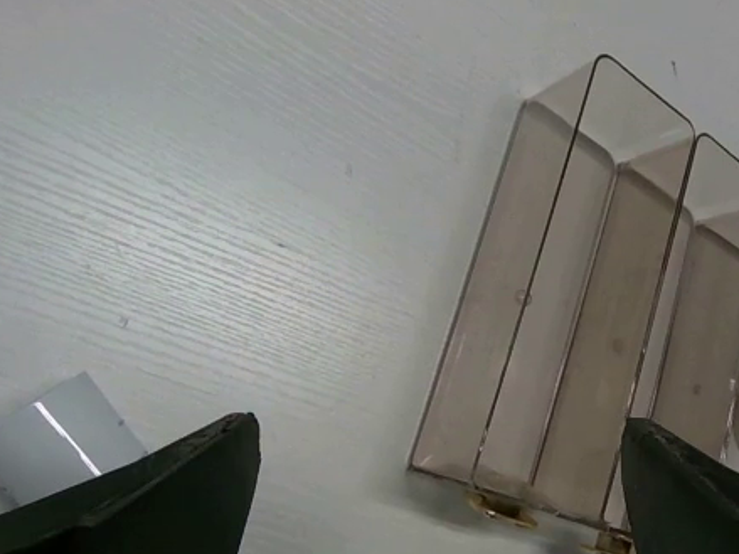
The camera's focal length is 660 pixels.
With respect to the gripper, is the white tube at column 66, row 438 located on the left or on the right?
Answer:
left
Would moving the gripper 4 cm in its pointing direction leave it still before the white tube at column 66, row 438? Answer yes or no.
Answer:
yes
